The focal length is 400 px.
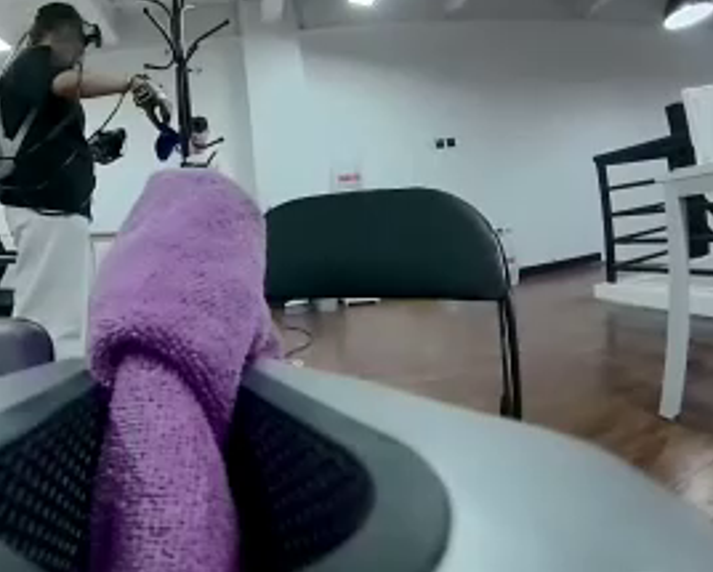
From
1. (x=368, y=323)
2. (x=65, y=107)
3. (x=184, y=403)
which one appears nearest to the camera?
(x=184, y=403)

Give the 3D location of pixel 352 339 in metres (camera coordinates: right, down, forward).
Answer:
(-0.019, 0.324, 2.637)

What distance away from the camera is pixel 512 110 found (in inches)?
154.08

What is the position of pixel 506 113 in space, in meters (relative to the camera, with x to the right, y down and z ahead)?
(1.557, -1.559, 3.906)

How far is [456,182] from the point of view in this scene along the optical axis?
3.917 m

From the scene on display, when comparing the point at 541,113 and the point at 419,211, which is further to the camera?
the point at 541,113

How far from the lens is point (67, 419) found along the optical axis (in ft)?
0.231

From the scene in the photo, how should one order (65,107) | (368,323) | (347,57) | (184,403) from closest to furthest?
(184,403), (65,107), (368,323), (347,57)

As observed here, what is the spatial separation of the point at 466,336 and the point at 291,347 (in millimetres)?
1024

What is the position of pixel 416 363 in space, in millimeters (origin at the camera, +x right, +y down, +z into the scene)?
(300, 382, 2193)

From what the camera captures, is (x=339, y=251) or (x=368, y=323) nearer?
(x=339, y=251)

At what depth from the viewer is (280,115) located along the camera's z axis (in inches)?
128.85

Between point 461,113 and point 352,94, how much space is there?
3.525ft

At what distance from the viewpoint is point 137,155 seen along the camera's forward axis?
9.830 feet

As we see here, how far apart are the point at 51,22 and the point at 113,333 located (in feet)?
4.766

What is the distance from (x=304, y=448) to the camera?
0.081 meters

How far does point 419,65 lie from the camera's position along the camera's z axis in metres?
3.638

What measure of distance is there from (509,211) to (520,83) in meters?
1.244

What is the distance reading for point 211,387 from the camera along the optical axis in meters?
0.086

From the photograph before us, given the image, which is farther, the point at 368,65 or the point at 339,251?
the point at 368,65

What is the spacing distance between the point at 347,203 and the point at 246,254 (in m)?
0.597

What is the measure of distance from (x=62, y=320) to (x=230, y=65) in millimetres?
3062

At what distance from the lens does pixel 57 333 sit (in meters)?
1.030
